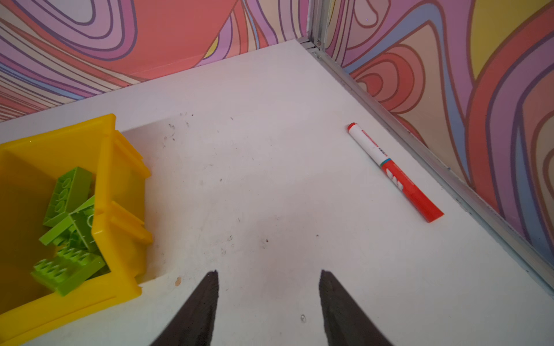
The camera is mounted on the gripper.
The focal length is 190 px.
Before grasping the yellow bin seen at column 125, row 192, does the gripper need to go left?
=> Yep
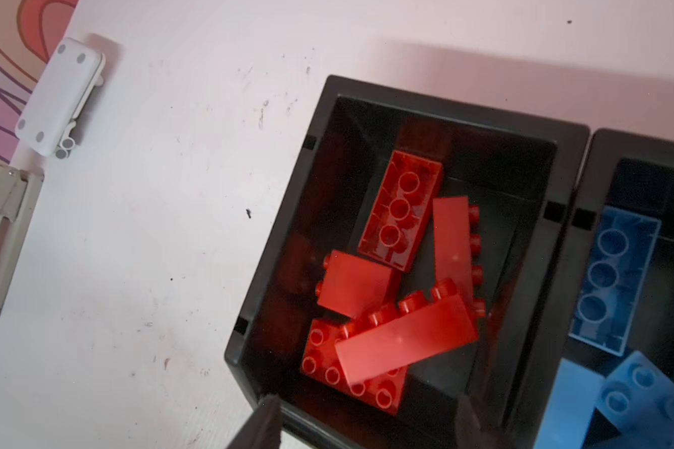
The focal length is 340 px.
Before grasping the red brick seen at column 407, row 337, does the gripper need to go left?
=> Nope
